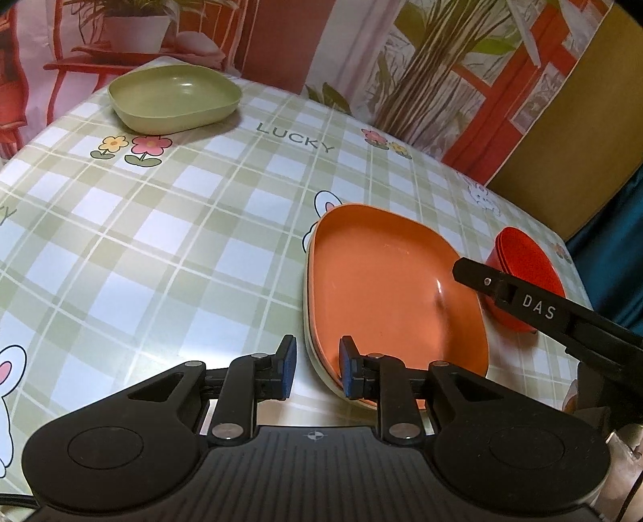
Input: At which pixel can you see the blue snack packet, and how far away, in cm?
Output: Not visible.
Input: Is pixel (437,246) less than 50 cm from the camera? Yes or no?
Output: Yes.
Input: Where in the image do you see a green dish, and how far from the camera (in cm)?
Output: (175,98), 26.8 cm
Input: Please tell me the depth of pixel (269,115) as seen from the camera. (in cm) Just the number.
Output: 30.0
